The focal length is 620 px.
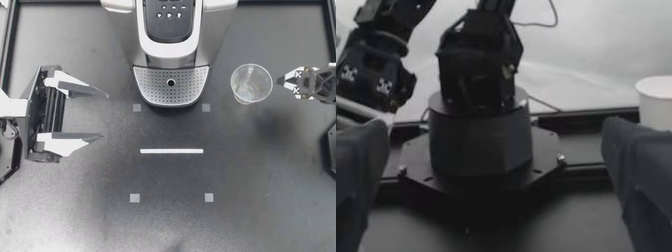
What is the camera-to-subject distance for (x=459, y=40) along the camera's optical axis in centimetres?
66.4

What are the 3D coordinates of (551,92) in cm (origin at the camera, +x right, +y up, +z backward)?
(7.3, 5.2, -96.2)

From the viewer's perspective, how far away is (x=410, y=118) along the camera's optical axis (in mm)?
896

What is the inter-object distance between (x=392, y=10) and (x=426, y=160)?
0.240 metres

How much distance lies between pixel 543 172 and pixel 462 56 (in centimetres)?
15.5

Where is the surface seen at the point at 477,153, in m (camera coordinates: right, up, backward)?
(-0.029, -0.030, -0.678)

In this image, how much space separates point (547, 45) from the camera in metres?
1.005

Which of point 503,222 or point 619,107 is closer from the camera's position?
point 503,222

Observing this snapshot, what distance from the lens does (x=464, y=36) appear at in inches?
25.93

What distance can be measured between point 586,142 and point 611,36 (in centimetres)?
22.7

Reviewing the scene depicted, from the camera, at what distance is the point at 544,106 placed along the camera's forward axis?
900 mm

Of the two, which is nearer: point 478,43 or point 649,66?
point 478,43

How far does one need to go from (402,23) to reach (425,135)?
0.269 meters

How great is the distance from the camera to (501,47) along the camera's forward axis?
0.648m

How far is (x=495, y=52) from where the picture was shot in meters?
0.649

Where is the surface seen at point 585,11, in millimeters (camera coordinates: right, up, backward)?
(124, 175, -944)

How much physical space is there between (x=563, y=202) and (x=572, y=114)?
0.204m

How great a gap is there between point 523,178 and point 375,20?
0.242 metres

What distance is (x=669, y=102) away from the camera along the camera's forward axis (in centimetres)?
73.1

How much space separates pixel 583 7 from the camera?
3.089 feet
